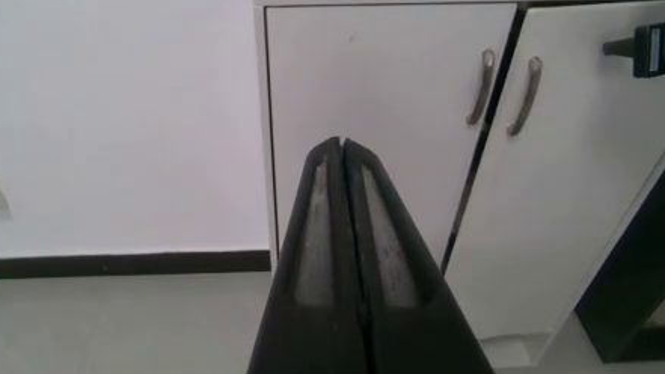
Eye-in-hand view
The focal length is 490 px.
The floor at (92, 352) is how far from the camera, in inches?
Roughly 38in from the viewpoint.
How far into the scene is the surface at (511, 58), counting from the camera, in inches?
20in from the camera.
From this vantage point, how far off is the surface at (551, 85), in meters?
Estimated at 0.54m.
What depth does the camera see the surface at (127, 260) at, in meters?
It's about 1.06m away.
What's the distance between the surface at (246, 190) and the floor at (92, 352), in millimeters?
I'd say 454mm.
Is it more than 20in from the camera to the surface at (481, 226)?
Yes.
